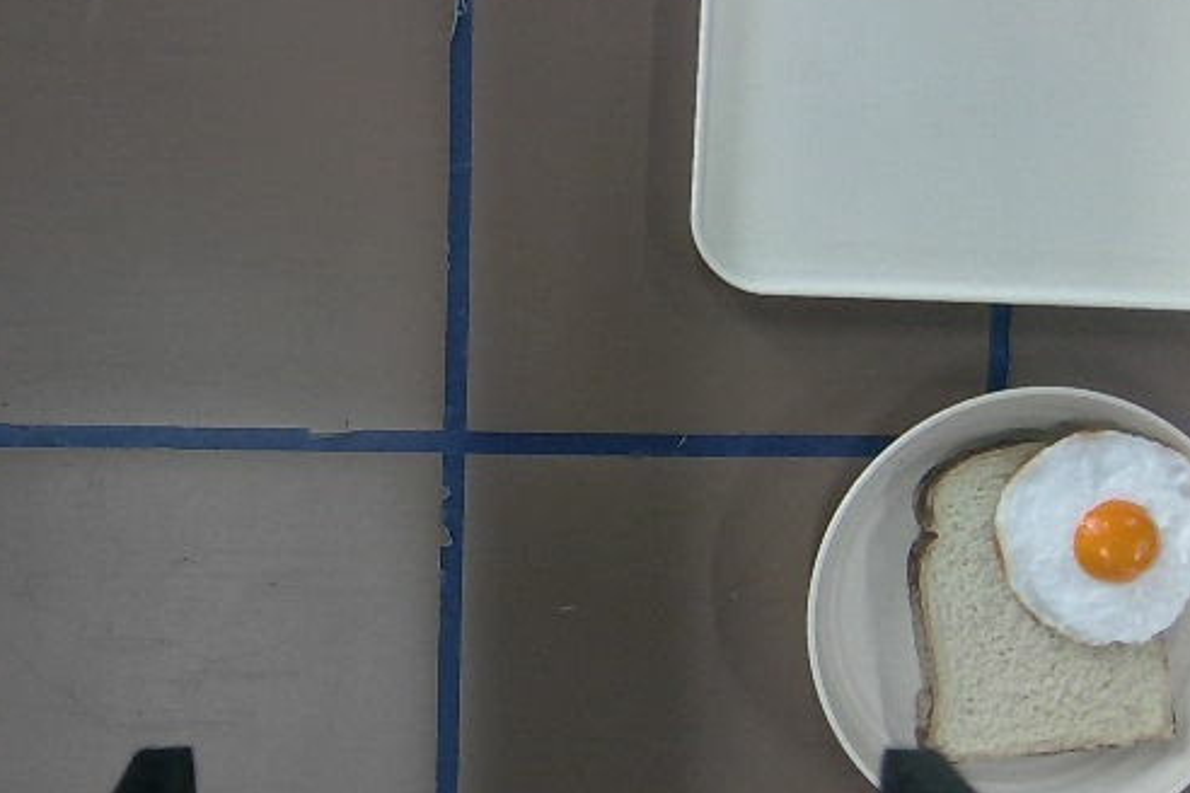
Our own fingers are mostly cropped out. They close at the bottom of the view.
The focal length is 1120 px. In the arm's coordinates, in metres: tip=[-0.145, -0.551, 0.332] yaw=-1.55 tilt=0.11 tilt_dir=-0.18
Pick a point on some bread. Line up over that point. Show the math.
Bread: at (1012, 690)
Spot straight below the gripper: (461, 498)
Error right in the picture ≈ 0.233 m
Error up in the picture ≈ -0.086 m
Picture right, in the arm's axes = (cos(yaw), sin(yaw)) = (cos(-1.55), sin(-1.55)) = (0.021, -1.000)
Picture up, in the arm's axes = (-sin(yaw), cos(yaw)) = (1.000, 0.021)
Move = error right × picture right + error up × picture up = 0.233 × (0.021, -1.000) + (-0.086) × (1.000, 0.021) = (-0.081, -0.235) m
New position = tip + move = (-0.145, -0.551) + (-0.081, -0.235) = (-0.226, -0.786) m
Length of the move = √((-0.081)² + (-0.235)²) = 0.249 m
Already lined up (within 0.02 m)? 0.249 ≥ 0.02, so no
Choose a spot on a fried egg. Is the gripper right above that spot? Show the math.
Fried egg: at (1104, 516)
Spot straight below the gripper: (461, 498)
Error right in the picture ≈ 0.268 m
Error up in the picture ≈ -0.011 m
Picture right, in the arm's axes = (cos(yaw), sin(yaw)) = (cos(-1.55), sin(-1.55)) = (0.021, -1.000)
Picture up, in the arm's axes = (-sin(yaw), cos(yaw)) = (1.000, 0.021)
Move = error right × picture right + error up × picture up = 0.268 × (0.021, -1.000) + (-0.011) × (1.000, 0.021) = (-0.005, -0.268) m
New position = tip + move = (-0.145, -0.551) + (-0.005, -0.268) = (-0.150, -0.819) m
Length of the move = √((-0.005)² + (-0.268)²) = 0.268 m
Lined up (within 0.02 m)? 0.268 ≥ 0.02, so no
